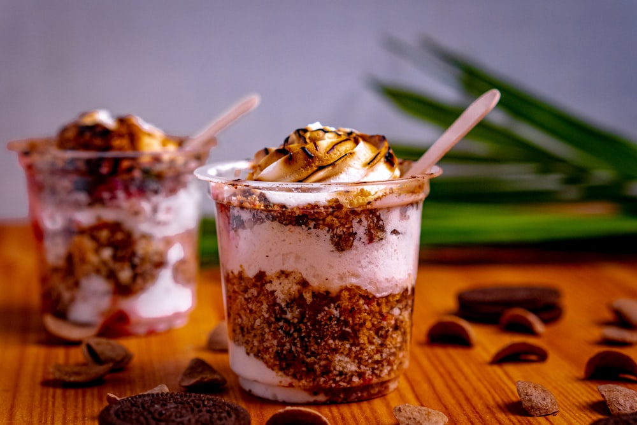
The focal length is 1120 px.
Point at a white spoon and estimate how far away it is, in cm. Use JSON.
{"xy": [455, 132], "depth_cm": 40.1}
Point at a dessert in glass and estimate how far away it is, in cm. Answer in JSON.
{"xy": [319, 264], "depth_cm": 38.2}
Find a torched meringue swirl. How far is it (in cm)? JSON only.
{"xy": [327, 158], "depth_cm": 38.8}
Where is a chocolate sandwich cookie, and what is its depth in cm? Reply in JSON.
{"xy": [508, 299], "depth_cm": 49.9}
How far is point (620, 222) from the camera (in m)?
0.584
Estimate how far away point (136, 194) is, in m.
0.470
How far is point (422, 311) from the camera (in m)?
0.519
